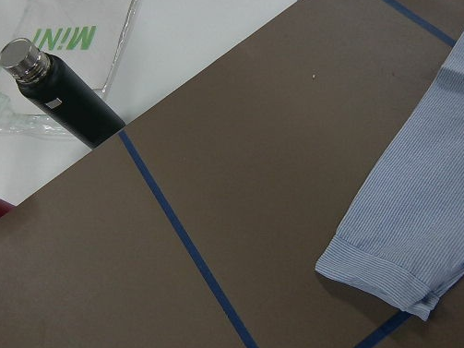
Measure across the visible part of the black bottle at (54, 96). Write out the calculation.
Actual size ≈ 6.6 cm
Edge pixels: (42, 109), (76, 75)
Size in the image = √((76 - 42)² + (109 - 75)²) = 48 px
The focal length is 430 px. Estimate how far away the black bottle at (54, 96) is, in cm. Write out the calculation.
Distance from the camera = focal length · actual size / size in the image = 430 · 6.6 / 48 = 59.1 cm
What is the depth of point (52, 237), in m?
0.556
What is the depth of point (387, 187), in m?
0.465
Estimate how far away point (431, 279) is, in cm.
40.6
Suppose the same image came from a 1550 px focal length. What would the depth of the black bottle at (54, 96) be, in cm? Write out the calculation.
Distance from the camera = focal length · actual size / size in the image = 1550 · 6.6 / 48 = 213.1 cm
